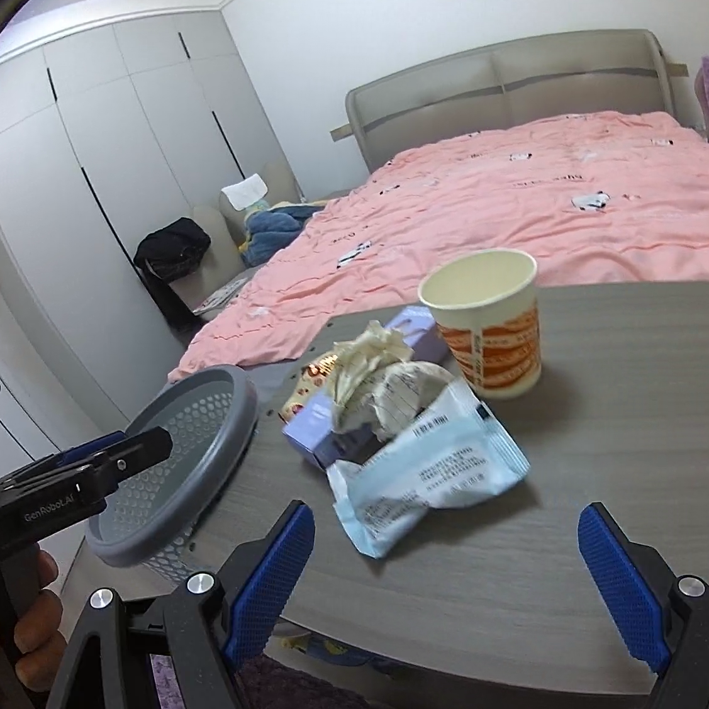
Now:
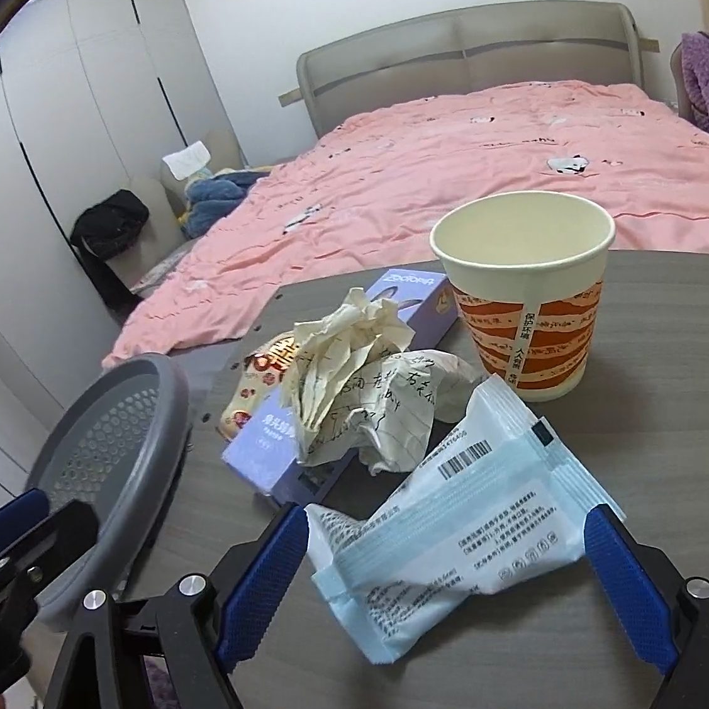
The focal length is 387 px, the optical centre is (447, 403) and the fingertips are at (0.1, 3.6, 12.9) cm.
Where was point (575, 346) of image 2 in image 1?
[517, 358]
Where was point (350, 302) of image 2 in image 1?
[370, 330]
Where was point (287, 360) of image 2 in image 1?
[330, 369]
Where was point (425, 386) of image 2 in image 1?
[412, 383]
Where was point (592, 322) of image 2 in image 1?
[530, 341]
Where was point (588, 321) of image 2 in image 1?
[524, 340]
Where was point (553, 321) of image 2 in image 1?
[494, 340]
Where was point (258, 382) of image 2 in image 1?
[310, 384]
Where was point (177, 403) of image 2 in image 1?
[247, 403]
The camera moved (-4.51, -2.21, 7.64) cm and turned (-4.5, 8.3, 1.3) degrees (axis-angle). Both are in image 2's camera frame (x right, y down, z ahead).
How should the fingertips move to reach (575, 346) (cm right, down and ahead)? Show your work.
In image 1: (517, 358)
Lens distortion: small
Corrected for the turn = (517, 358) rotated by (4.5, -8.3, -1.3) degrees = (459, 327)
Parallax in x = 459 - 575 = -116 px
Pixels from centre = 459 - 447 = 12 px
Depth = (focal length × move right - pixels from centre × move ahead) / parallax = (387 × (-4.51) - 12 × 7.64) / (-116) = (-1745.37 - 91.68) / (-116) = -1837.05 / (-116) = 15.8 cm
Right of the camera ≈ 5.5 cm
Down from the camera ≈ -2.4 cm
From the fingertips = (right, down, depth) - fingertips = (5.5, -2.4, 15.8) - (0.1, 3.6, 12.9) = (5.4, -6.0, 2.9) cm
Between the fingers? no
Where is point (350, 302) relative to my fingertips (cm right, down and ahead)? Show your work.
In image 1: (370, 330)
Lens distortion: small
Corrected for the turn = (370, 330) rotated by (4.5, -8.3, -1.3) degrees = (305, 297)
Parallax in x = 305 - 350 = -45 px
Pixels from centre = 305 - 447 = -142 px
Depth = (focal length × move right - pixels from centre × move ahead) / parallax = (387 × (-4.51) - (-142) × 7.64) / (-45) = (-1745.37 - (-1084.88)) / (-45) = -660.49 / (-45) = 14.7 cm
Right of the camera ≈ -3.8 cm
Down from the camera ≈ -3.9 cm
From the fingertips = (right, down, depth) - fingertips = (-3.8, -3.9, 14.7) - (0.1, 3.6, 12.9) = (-3.9, -7.5, 1.8) cm
Between the fingers? no
